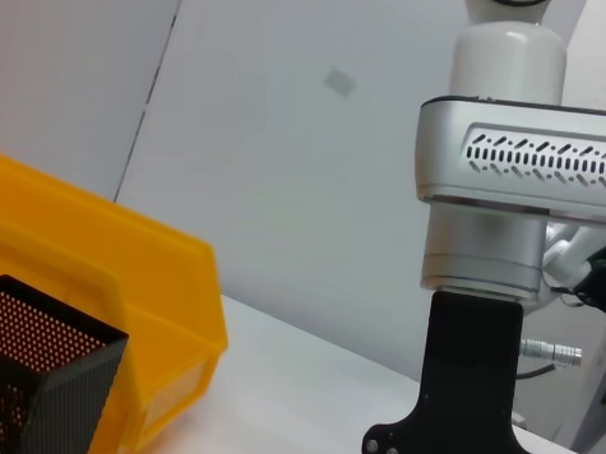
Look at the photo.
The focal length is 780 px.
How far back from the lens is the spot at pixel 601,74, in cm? 229 cm
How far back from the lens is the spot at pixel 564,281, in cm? 187 cm
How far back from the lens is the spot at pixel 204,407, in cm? 57 cm
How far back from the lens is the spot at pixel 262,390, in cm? 64 cm
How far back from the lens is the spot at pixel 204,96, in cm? 86 cm
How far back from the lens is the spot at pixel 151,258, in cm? 53 cm
